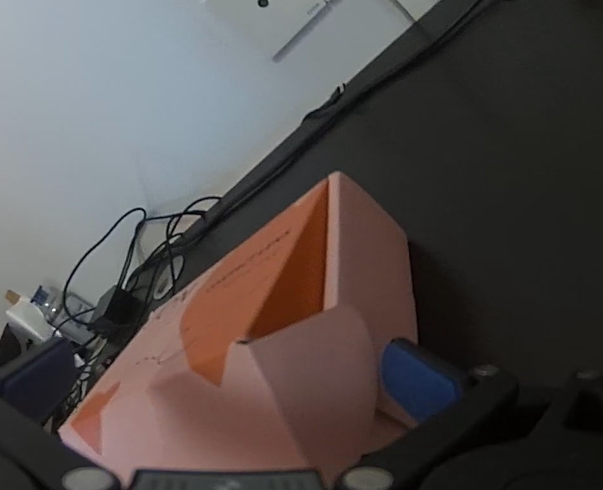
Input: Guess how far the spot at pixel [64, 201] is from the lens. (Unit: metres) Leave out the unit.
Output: 0.602
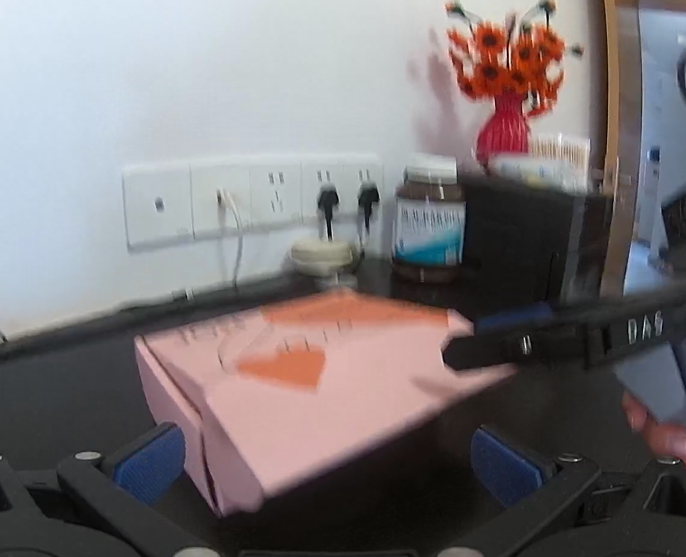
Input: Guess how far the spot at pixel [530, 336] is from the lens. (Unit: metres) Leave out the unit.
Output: 0.172
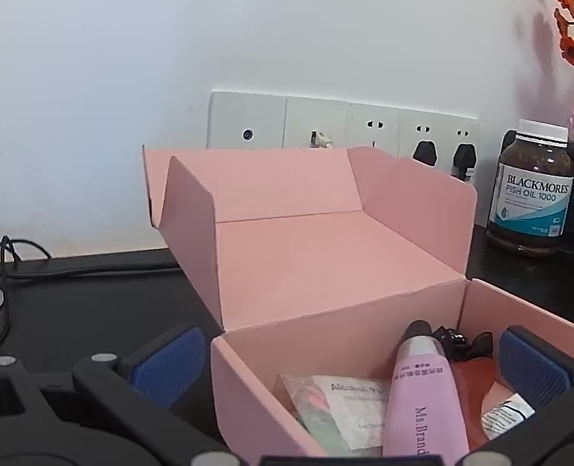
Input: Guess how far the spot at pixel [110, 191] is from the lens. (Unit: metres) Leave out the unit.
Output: 0.433
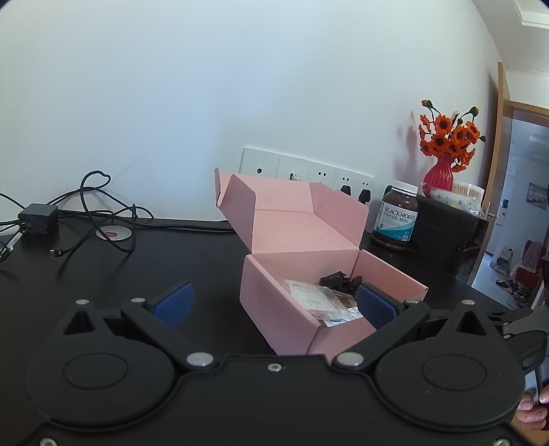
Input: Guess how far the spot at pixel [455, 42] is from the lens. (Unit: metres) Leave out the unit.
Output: 0.768
